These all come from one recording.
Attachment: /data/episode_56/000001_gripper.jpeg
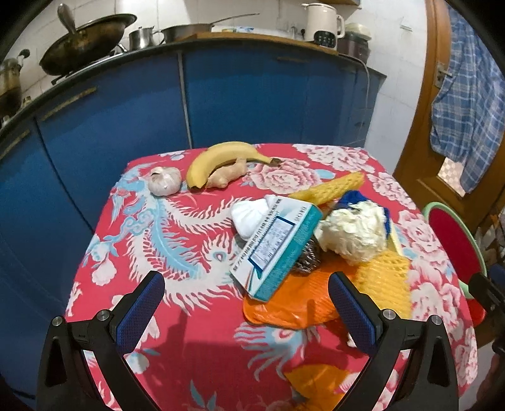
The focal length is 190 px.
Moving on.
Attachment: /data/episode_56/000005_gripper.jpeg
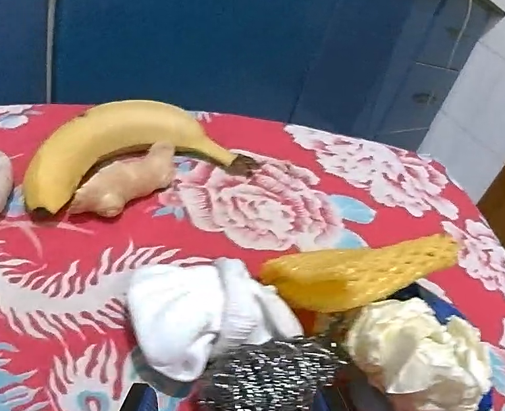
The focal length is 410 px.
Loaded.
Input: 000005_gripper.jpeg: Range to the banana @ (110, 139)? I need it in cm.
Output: About 26.1 cm.
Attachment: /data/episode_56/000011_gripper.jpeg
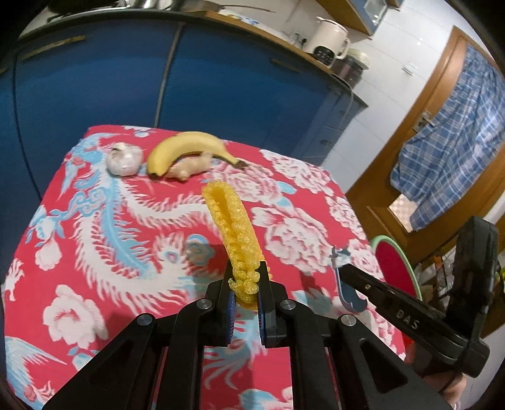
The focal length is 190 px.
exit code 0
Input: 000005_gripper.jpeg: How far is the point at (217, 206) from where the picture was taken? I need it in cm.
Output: About 27.0 cm.
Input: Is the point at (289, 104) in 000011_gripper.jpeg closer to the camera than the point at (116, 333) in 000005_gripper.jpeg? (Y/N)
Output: N.
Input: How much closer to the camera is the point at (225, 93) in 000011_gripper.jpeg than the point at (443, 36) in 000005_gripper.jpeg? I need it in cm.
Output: 47.0 cm.
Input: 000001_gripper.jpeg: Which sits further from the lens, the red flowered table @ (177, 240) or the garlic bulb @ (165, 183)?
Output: The garlic bulb.
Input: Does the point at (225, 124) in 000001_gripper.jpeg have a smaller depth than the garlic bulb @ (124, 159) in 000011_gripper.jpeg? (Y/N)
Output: N.
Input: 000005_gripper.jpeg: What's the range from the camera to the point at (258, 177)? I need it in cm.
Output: About 30.7 cm.
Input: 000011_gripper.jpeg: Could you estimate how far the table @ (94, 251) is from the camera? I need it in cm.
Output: About 15.2 cm.
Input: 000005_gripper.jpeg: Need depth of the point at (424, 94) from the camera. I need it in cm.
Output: About 113.3 cm.
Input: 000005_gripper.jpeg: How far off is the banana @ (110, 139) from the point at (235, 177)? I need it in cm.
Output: About 9.4 cm.
